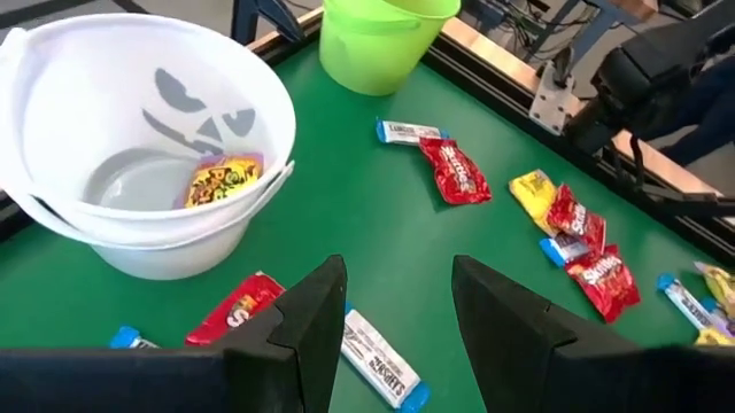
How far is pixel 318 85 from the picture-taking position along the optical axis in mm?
424

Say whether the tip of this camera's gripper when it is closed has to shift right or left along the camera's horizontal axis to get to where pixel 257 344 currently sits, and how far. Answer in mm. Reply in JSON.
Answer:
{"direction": "left", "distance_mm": 28}

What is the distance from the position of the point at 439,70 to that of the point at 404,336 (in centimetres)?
37.8

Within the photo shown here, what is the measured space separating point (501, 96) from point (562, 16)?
7.720 feet

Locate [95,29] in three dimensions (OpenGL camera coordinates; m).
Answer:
(-0.160, 0.106, -0.215)

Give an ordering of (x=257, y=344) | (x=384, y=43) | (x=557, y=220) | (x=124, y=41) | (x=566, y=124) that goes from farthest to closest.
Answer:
(x=566, y=124) > (x=557, y=220) > (x=384, y=43) > (x=124, y=41) > (x=257, y=344)

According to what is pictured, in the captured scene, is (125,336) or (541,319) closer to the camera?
(541,319)

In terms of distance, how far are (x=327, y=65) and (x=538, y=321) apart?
0.42 metres

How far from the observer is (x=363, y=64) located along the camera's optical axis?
40.6cm

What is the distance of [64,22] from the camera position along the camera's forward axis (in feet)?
0.67

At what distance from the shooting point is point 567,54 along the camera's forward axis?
1.976ft

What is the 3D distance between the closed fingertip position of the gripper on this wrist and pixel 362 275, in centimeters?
20.8

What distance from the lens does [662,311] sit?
41.2 cm

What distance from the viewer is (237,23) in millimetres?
455

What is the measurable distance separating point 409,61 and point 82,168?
1.055ft

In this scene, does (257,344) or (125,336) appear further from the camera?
(125,336)

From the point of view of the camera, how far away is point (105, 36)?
0.22m

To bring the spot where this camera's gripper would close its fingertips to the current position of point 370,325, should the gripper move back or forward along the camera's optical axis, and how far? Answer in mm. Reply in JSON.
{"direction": "forward", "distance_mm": 173}

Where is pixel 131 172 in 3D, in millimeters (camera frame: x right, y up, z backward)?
(-186, 29, -288)

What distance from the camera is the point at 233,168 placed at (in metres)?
0.28

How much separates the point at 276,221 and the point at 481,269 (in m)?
0.24

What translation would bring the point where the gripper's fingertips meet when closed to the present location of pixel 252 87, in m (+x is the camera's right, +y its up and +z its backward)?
(-0.090, 0.101, -0.141)

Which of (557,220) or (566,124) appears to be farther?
(566,124)

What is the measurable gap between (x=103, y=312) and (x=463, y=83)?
47.5cm

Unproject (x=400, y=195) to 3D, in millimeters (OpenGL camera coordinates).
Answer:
(30, 14, -376)

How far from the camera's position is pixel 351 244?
326 millimetres

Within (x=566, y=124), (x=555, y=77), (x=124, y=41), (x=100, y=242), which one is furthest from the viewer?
(x=555, y=77)
